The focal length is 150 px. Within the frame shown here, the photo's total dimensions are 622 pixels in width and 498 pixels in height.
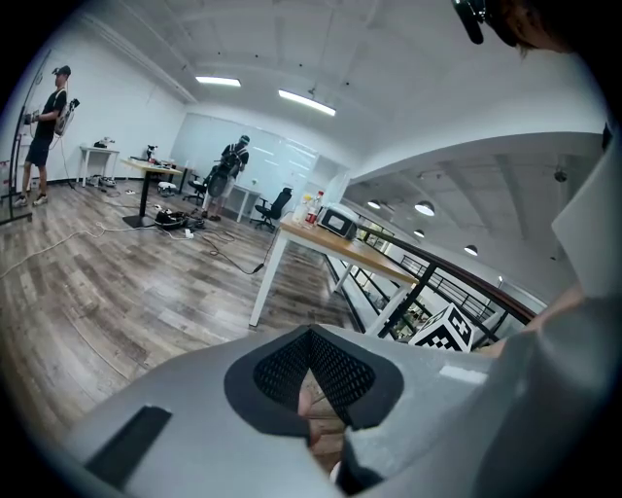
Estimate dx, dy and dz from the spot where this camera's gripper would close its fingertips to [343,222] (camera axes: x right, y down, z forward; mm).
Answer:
(264, -291, 1091)

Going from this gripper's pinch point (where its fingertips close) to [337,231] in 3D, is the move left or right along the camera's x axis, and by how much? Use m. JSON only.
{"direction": "right", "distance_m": 0.219}

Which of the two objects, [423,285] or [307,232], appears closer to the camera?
[307,232]

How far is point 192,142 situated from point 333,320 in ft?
18.189

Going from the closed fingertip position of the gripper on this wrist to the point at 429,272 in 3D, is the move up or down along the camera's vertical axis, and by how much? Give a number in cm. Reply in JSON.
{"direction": "down", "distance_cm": 13.6}

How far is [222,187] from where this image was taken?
2275 mm

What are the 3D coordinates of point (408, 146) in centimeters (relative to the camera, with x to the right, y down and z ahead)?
(147.7, -158.0, 171.0)

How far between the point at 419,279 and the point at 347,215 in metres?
0.856

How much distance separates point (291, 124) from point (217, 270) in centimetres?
411.4

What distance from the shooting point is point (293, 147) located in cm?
348.3

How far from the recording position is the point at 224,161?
83.98 inches

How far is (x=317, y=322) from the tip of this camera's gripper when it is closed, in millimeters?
1328

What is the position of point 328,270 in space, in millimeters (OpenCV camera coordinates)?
(312, 371, 2666)

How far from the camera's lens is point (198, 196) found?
3.038 meters

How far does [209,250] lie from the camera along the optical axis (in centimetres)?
154.5

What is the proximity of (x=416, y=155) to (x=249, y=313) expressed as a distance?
2605 mm

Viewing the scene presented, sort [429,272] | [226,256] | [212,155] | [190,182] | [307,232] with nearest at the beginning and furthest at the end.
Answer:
[307,232]
[429,272]
[226,256]
[190,182]
[212,155]

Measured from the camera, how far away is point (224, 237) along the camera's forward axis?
202.5 cm

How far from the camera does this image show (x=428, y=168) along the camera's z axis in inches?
119.84

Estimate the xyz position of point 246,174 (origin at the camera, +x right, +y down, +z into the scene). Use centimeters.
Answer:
(-173.3, -204.7, 351.9)

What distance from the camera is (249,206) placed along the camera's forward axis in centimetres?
376.6

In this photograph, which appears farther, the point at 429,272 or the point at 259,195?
the point at 259,195

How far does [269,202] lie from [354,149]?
2.785 m

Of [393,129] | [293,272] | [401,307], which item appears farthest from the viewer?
[393,129]

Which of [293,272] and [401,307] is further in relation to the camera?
[293,272]

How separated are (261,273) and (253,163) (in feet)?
10.919

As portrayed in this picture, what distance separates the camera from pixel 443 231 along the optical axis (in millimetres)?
5553
